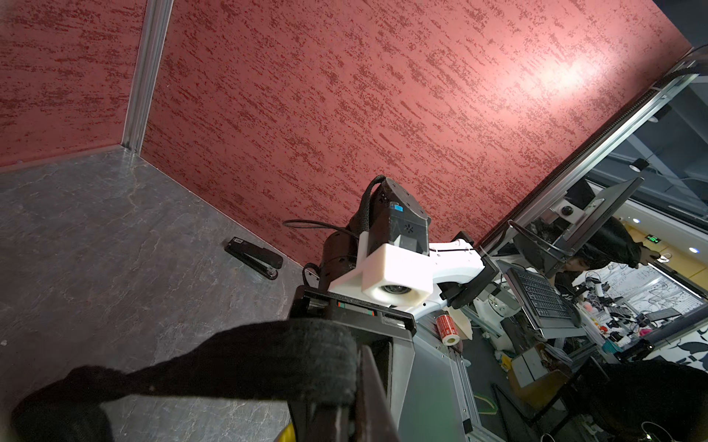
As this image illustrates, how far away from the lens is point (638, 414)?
1638 mm

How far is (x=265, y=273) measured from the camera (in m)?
0.674

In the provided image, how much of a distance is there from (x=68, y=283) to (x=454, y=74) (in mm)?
846

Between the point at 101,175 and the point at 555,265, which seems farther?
the point at 101,175

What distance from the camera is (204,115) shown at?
694mm

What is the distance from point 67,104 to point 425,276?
0.826m

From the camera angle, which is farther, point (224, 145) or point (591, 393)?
point (591, 393)

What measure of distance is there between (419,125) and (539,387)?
2.872 metres

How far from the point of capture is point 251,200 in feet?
2.565

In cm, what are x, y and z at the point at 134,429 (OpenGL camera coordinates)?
(-31.0, -28.1, -35.4)

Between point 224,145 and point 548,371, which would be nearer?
point 224,145

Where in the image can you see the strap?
(267, 355)

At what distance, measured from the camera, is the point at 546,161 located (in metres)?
0.622

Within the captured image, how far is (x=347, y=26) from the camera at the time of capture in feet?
1.860

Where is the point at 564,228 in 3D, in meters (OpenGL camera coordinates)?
(0.536, -0.022, -0.624)

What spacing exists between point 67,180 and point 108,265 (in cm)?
23.3

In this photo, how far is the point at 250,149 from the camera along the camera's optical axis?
0.715 meters

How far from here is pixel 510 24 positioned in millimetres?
525
